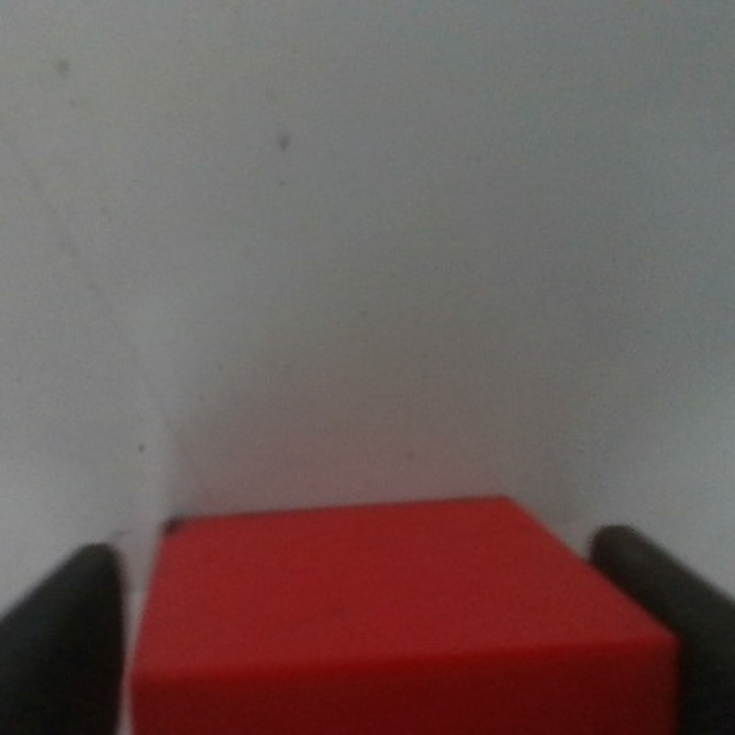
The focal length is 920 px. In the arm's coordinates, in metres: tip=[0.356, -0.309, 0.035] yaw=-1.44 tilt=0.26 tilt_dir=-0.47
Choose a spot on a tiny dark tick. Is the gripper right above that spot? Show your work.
Tiny dark tick: pixel (141, 448)
Where the gripper would land: (356, 608)
Gap right in the picture ≈ -0.028 m
Gap up in the picture ≈ 0.019 m
Picture right, in the arm's axes = (cos(yaw), sin(yaw)) = (cos(-1.44), sin(-1.44)) = (0.130, -0.991)
Picture up, in the arm's axes = (-sin(yaw), cos(yaw)) = (0.991, 0.130)
Move = gap right × picture right + gap up × picture up = -0.028 × (0.130, -0.991) + 0.019 × (0.991, 0.130) = (0.015, 0.030) m
Target = tip + move = (0.356, -0.309) + (0.015, 0.030) = (0.371, -0.279) m
Distance to move = √(0.015² + 0.030²) = 0.034 m
Lined up (within 0.02 m)? 0.034 ≥ 0.02, so no
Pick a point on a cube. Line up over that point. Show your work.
Cube: pixel (401, 625)
Where the gripper would land: (356, 608)
Gap right in the picture ≈ 0.001 m
Gap up in the picture ≈ 0.007 m
Picture right, in the arm's axes = (cos(yaw), sin(yaw)) = (cos(-1.44), sin(-1.44)) = (0.130, -0.991)
Picture up, in the arm's axes = (-sin(yaw), cos(yaw)) = (0.991, 0.130)
Move = gap right × picture right + gap up × picture up = 0.001 × (0.130, -0.991) + 0.007 × (0.991, 0.130) = (0.007, 0.000) m
Target = tip + move = (0.356, -0.309) + (0.007, 0.000) = (0.363, -0.309) m
Distance to move = √(0.007² + 0.000²) = 0.007 m
Already lined up (within 0.02 m)? 0.007 < 0.02, so yes
